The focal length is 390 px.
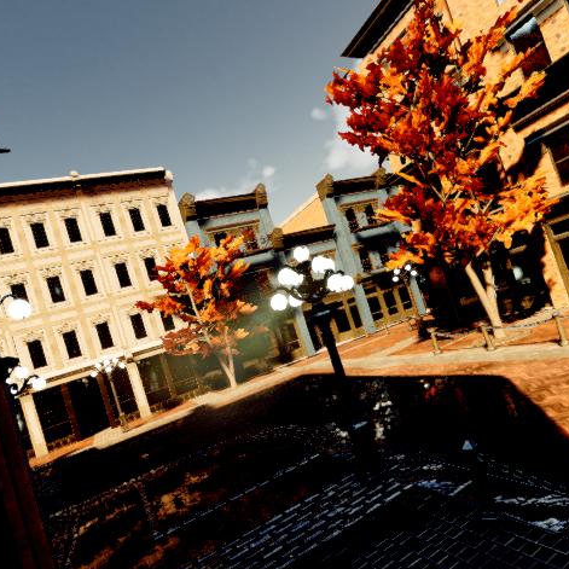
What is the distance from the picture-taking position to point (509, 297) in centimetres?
1679

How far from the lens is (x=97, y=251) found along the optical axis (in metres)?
21.0

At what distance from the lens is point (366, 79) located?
44.5 feet

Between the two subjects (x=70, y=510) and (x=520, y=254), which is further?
(x=520, y=254)

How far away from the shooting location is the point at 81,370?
1926cm

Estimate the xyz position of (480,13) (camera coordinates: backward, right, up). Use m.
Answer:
(-15.53, 7.36, 10.18)

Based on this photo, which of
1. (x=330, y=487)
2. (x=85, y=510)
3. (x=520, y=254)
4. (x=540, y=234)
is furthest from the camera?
(x=520, y=254)

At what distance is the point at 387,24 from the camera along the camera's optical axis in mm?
19059

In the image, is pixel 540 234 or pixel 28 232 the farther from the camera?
pixel 28 232

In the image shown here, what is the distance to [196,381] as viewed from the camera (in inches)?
862

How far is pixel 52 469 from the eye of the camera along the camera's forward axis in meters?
14.6

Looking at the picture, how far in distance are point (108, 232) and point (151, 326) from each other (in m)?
5.84

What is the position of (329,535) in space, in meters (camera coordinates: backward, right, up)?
(-4.58, 0.54, -3.09)

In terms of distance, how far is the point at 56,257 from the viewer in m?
20.1

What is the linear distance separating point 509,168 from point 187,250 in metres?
14.7

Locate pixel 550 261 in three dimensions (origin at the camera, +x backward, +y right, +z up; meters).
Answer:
(-14.81, 9.89, 0.81)

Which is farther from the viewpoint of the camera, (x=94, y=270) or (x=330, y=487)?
(x=94, y=270)

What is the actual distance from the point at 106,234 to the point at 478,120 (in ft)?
60.9

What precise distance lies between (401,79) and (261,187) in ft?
40.2

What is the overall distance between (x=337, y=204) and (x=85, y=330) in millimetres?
18555

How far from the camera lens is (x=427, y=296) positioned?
64.7 ft

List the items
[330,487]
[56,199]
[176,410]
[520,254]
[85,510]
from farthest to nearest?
[56,199] > [176,410] > [520,254] > [85,510] > [330,487]

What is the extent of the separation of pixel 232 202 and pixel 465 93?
47.2 feet
